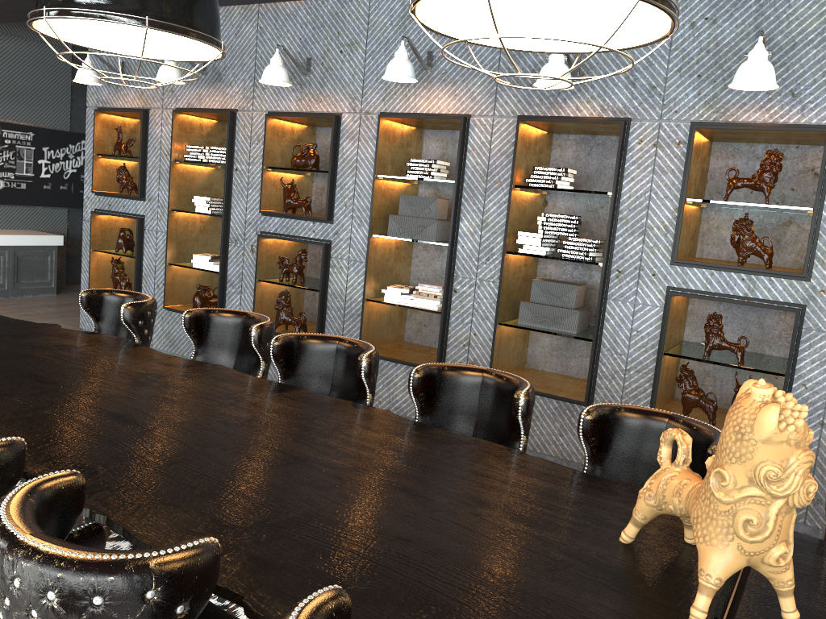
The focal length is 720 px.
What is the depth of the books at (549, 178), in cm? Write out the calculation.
Endpoints: (526, 179), (574, 180)
Physical size: about 32.1 cm
Size in the image = sqrt((574 - 526)^2 + (180 - 179)^2) = 48 px
Depth = focal length * physical size / size in the image = 720 * 32.1 / 48 = 481.5 cm
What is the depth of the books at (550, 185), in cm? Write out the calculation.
Endpoints: (528, 184), (573, 185)
Physical size: about 30.5 cm
Size in the image = sqrt((573 - 528)^2 + (185 - 184)^2) = 45 px
Depth = focal length * physical size / size in the image = 720 * 30.5 / 45 = 488.0 cm
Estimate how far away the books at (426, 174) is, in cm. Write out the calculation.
Endpoints: (405, 174), (447, 173)
Physical size: about 31.2 cm
Size in the image = sqrt((447 - 405)^2 + (174 - 173)^2) = 42 px
Depth = focal length * physical size / size in the image = 720 * 31.2 / 42 = 534.9 cm
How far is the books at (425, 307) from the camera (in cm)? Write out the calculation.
Endpoints: (414, 307), (441, 305)
Physical size: about 20.5 cm
Size in the image = sqrt((441 - 414)^2 + (307 - 305)^2) = 27 px
Depth = focal length * physical size / size in the image = 720 * 20.5 / 27 = 546.7 cm
